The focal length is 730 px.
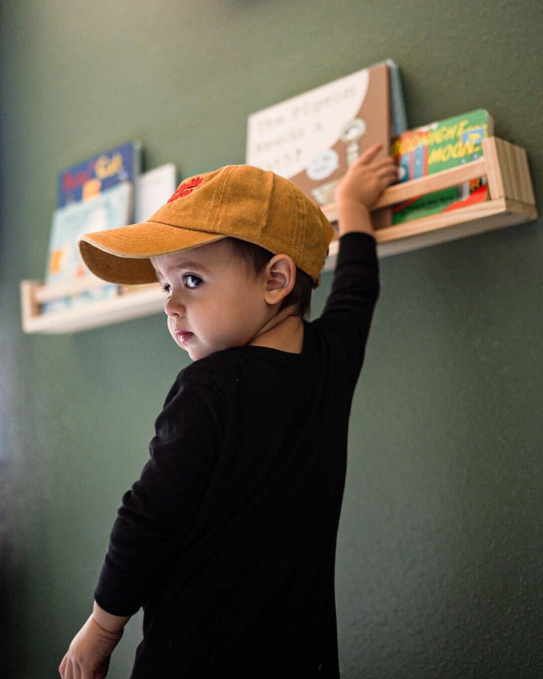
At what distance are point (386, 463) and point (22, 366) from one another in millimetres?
1297

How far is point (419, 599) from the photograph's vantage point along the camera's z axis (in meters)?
1.33

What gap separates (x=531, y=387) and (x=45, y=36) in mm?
1814

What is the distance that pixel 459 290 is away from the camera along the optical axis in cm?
132

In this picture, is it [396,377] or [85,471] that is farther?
[85,471]

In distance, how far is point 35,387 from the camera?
2201mm

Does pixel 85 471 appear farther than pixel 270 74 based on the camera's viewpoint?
Yes

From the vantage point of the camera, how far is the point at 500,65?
126 centimetres

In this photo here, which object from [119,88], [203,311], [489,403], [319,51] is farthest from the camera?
[119,88]

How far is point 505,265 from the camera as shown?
1261 mm

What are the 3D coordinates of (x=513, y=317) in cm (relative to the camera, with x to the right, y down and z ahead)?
(41, -4, 125)

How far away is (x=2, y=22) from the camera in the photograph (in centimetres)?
236

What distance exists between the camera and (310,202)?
1063mm

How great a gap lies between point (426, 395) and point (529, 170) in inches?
17.0

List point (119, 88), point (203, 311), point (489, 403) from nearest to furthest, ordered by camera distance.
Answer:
point (203, 311) → point (489, 403) → point (119, 88)

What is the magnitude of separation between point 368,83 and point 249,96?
1.29 feet

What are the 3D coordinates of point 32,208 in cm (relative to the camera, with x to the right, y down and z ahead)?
(-72, -40, 222)

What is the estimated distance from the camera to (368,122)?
53.7 inches

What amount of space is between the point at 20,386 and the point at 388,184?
1418mm

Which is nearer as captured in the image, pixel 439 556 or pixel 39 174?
pixel 439 556

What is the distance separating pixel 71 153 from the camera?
2.13 meters

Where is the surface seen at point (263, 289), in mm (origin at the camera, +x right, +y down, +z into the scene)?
(-10, -67, 982)

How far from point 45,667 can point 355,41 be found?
1.79 metres
